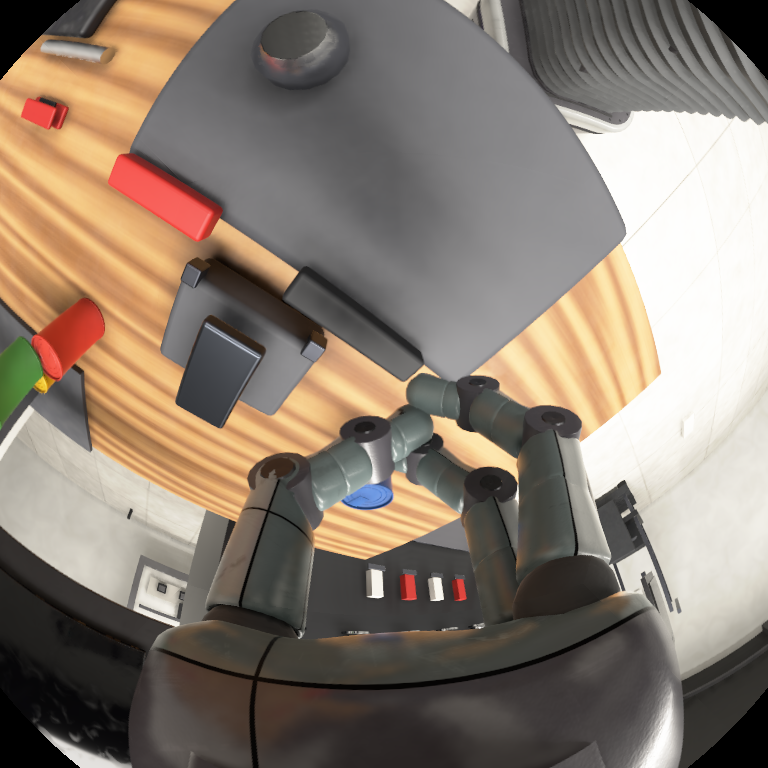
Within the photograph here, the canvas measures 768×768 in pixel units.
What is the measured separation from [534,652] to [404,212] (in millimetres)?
162

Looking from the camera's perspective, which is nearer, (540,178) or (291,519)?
(291,519)

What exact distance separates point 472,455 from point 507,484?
36.4 centimetres

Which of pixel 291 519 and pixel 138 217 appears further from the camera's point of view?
pixel 138 217

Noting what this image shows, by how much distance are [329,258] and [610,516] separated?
338.6 cm

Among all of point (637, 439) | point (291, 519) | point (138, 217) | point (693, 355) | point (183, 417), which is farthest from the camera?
point (637, 439)

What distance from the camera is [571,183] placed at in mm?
116

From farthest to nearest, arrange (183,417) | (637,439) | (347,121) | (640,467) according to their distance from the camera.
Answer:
1. (640,467)
2. (637,439)
3. (183,417)
4. (347,121)

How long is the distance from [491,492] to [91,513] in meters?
4.278

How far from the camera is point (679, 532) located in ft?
8.144

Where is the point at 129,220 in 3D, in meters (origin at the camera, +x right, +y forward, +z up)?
(-0.252, 0.182, 0.162)

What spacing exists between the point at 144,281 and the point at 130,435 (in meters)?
0.308

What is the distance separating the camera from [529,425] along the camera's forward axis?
72 mm

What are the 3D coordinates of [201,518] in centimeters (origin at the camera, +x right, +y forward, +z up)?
(-170.6, 219.3, -125.7)

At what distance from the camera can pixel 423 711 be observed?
0.015m

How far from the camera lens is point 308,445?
1.281 feet

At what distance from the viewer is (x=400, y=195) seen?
0.126 m

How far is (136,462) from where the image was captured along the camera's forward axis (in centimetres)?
42.1

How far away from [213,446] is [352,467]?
15.54 inches

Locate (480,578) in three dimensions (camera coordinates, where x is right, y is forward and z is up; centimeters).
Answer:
(2.4, 6.0, -4.9)

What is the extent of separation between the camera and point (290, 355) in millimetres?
240

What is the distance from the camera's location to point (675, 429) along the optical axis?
1.832m
